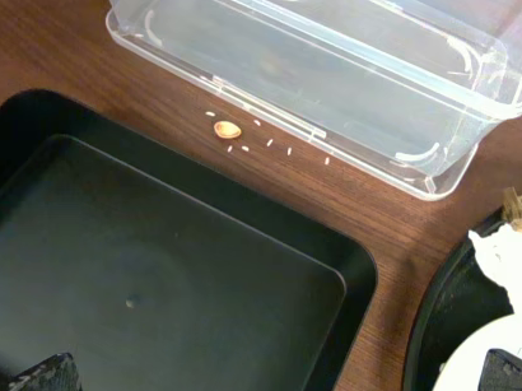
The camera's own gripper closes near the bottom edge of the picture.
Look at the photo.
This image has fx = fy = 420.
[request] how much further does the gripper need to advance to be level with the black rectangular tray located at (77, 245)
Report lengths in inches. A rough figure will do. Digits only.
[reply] 7
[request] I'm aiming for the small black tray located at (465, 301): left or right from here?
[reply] right
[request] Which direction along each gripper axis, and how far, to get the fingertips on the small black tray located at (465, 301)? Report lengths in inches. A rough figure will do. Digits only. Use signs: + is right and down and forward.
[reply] [5, 4, 7]
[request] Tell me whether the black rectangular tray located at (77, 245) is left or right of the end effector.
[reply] left
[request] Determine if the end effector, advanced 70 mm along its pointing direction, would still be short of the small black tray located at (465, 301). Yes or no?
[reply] Yes
